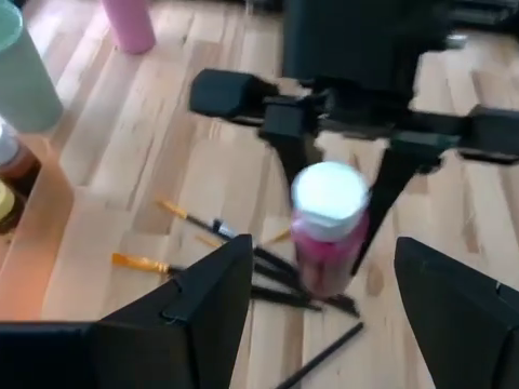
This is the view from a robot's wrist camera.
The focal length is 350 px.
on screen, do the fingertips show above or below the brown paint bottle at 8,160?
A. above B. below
B
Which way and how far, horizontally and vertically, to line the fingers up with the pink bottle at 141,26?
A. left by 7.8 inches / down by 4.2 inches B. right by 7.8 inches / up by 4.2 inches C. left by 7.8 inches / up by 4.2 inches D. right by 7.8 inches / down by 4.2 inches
C
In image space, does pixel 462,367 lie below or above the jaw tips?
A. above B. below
B
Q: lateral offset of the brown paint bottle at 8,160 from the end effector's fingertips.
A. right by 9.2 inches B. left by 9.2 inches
B
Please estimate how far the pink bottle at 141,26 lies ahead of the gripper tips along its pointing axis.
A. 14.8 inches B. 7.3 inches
A
